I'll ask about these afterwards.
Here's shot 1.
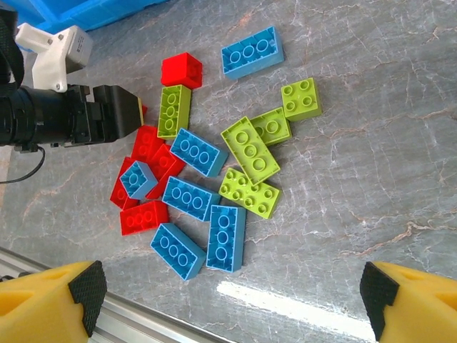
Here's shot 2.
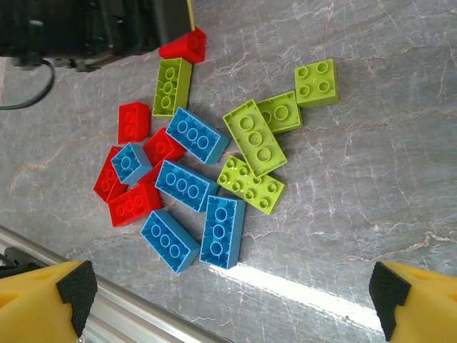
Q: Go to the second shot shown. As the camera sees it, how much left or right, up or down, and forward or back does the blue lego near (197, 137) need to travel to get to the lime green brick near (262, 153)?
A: 0.062 m right, then 0.018 m down, then 0.032 m back
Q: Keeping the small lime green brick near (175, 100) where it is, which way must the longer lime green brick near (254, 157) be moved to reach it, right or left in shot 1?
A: left
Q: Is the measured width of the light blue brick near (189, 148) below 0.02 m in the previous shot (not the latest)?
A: nope
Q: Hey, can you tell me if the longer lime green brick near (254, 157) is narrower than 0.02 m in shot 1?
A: nope
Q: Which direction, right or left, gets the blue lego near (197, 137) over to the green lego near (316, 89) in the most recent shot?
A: right
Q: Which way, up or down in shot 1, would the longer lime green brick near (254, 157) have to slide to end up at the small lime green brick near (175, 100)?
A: up
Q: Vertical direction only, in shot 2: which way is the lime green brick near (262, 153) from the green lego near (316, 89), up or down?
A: down
